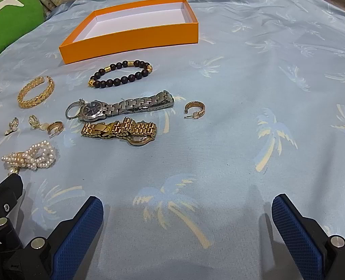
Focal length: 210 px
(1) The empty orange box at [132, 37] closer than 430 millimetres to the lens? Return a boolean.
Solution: True
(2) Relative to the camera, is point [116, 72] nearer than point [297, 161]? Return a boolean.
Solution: False
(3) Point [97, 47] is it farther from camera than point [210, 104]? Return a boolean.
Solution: True
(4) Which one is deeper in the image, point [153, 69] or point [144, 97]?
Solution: Point [153, 69]
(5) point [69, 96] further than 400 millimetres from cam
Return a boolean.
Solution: False
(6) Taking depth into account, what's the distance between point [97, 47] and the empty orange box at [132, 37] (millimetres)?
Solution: Roughly 54 millimetres
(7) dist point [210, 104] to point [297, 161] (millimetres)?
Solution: Roughly 90 millimetres
